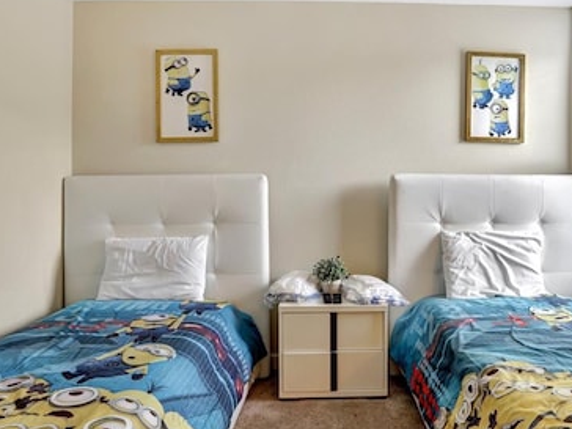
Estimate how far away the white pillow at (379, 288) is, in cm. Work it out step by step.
Edges: (342, 296), (407, 300)
Actual span: about 37.1 cm
Apparent span = sqrt((407 - 342)^2 + (300 - 296)^2) = 65 px
Focal length: about 450 px
Depth = focal length * actual span / apparent span = 450 * 37.1 / 65 = 256.8 cm
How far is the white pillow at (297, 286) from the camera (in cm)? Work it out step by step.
Edges: (265, 298), (321, 293)
Actual span: about 32.2 cm
Apparent span = sqrt((321 - 265)^2 + (298 - 293)^2) = 56 px
Depth = focal length * actual span / apparent span = 450 * 32.2 / 56 = 258.8 cm
